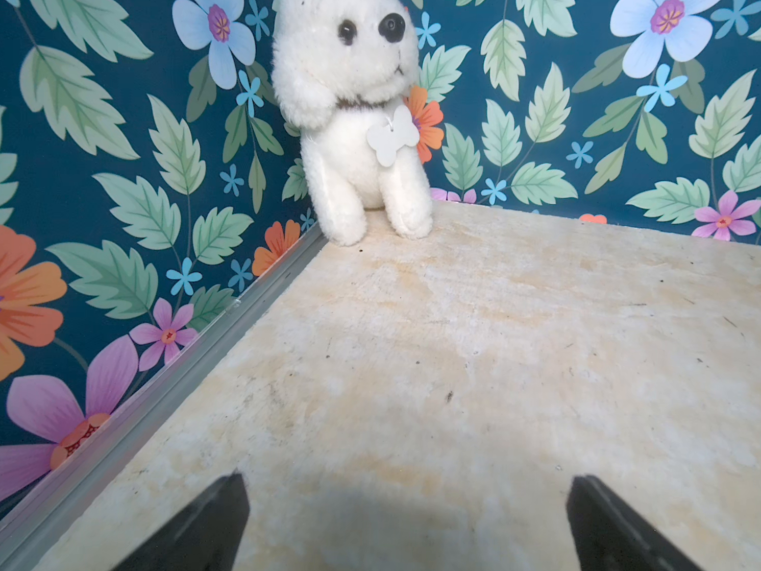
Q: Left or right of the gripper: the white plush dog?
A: left
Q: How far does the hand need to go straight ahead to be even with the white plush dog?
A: 30.1 centimeters
